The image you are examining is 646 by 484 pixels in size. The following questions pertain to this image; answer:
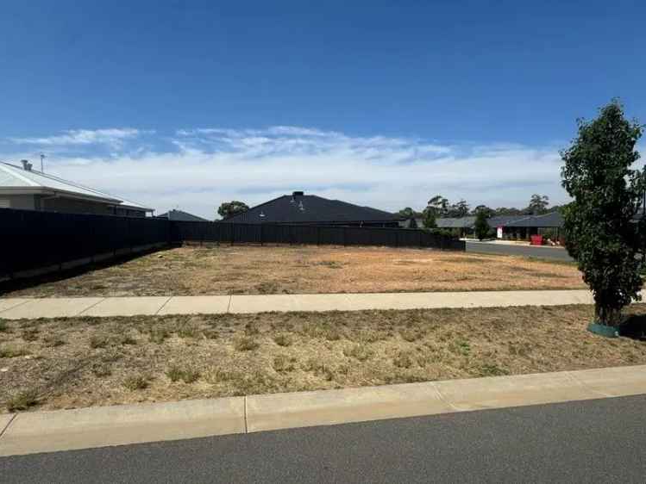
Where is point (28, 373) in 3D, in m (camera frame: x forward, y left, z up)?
(5.13, 3.31, -1.48)

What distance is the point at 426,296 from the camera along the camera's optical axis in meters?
10.5

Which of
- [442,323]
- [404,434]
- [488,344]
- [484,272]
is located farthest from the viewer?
[484,272]

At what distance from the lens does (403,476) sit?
3.31 metres

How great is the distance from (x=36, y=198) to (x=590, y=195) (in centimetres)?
1988

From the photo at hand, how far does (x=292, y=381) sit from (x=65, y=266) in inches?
488

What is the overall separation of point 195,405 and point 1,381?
225 centimetres

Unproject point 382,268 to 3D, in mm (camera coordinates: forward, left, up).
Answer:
(17924, -2329, -1035)

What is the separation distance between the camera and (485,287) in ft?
40.2

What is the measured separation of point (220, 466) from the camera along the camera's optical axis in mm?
3403

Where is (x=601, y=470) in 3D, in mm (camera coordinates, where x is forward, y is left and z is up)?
(3414, -2076, -1707)

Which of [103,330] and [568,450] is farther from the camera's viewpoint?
[103,330]

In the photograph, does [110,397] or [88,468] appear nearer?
[88,468]

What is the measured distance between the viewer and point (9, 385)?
4.77 m

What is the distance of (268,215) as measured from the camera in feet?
144

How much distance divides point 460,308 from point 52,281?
1020 cm

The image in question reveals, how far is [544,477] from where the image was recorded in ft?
10.9

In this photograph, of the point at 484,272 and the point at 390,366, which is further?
the point at 484,272

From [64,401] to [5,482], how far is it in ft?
4.31

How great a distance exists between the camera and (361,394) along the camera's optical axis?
15.8ft

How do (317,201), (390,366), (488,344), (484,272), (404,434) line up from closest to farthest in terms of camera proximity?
(404,434) → (390,366) → (488,344) → (484,272) → (317,201)

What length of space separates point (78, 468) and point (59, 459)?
0.74ft

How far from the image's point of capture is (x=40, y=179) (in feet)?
71.9
